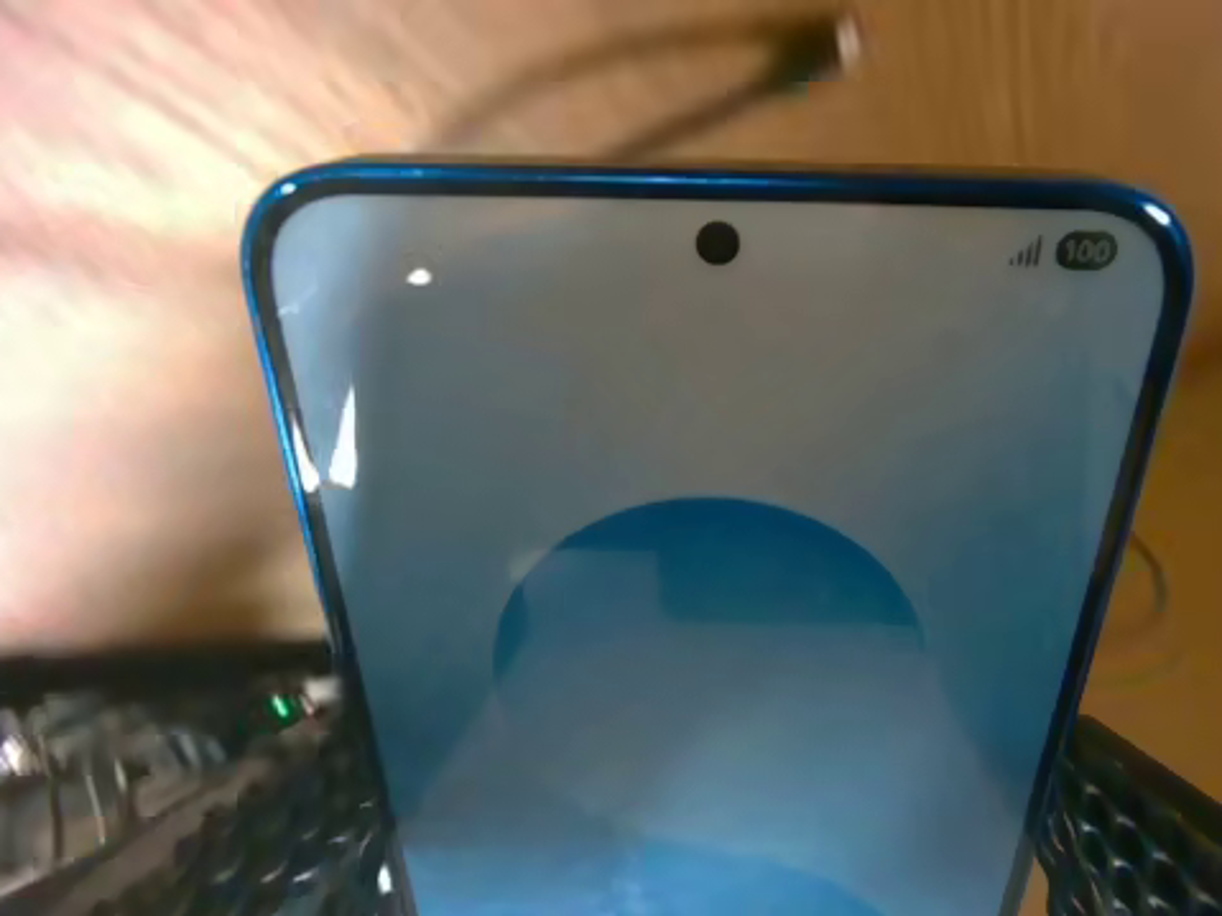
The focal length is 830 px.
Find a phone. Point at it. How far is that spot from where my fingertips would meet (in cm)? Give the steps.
Where the fingertips would meet: pixel (720, 754), depth ≈ 9.5 cm
Phone: pixel (718, 419), depth ≈ 7.2 cm
Forward = object depth - fingertip depth = 7.2 - 9.5 = -2.3 cm
Right of the fingertips ≈ 0.0 cm
Down from the fingertips ≈ -3.7 cm
Distance = √(forward² + right² + down²) = √((-2.3)² + 0.0² + (-3.7)²) = 4.4 cm
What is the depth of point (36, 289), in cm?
18.8
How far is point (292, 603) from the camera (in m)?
0.439
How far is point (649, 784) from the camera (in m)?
0.089
